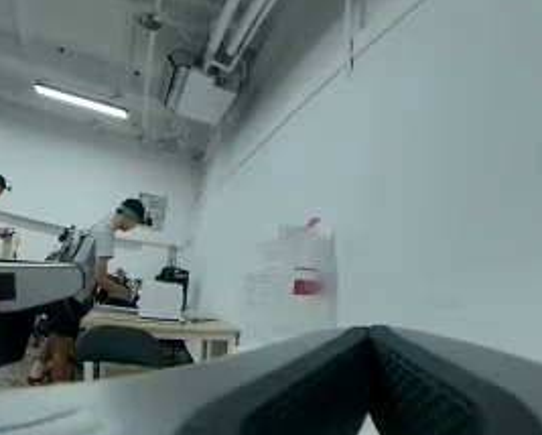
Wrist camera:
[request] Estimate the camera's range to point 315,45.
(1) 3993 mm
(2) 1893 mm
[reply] 2
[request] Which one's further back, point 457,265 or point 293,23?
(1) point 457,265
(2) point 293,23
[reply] 2
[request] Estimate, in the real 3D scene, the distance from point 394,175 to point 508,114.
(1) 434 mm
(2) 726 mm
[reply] 1
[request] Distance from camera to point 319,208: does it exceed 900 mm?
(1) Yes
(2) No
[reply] 1
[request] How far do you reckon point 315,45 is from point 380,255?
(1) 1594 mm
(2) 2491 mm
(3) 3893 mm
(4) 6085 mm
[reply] 1
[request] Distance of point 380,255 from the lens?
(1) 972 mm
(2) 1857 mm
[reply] 1
